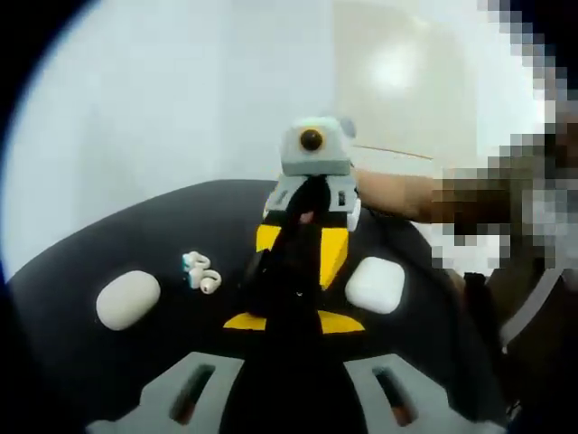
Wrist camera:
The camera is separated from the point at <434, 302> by 0.120 m.
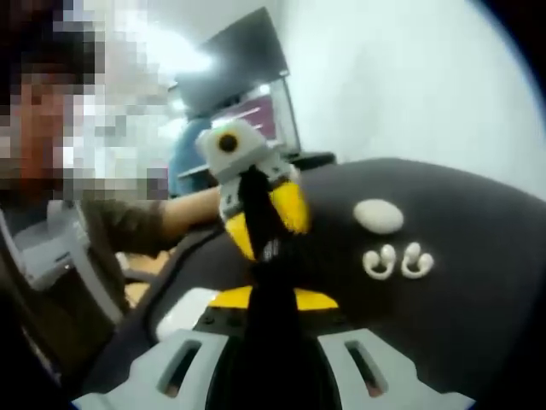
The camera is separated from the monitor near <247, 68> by 0.560 m.
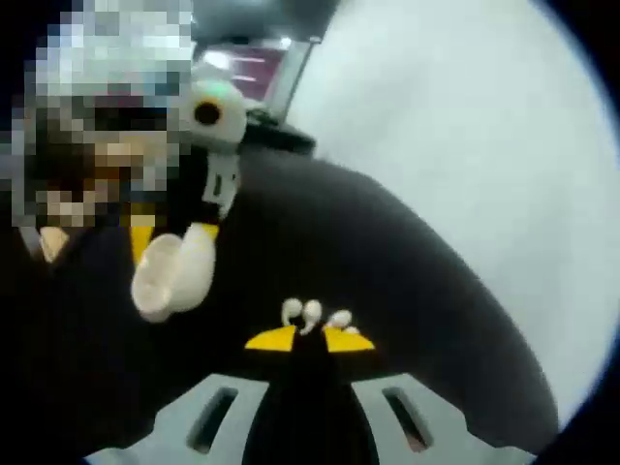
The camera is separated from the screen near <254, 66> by 0.509 m.
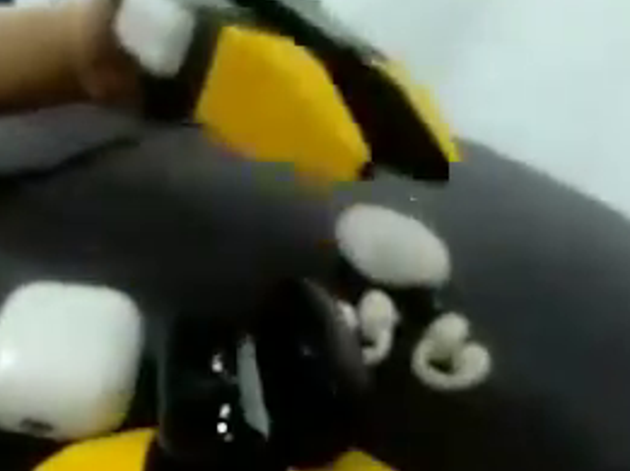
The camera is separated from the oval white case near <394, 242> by 0.233 m.
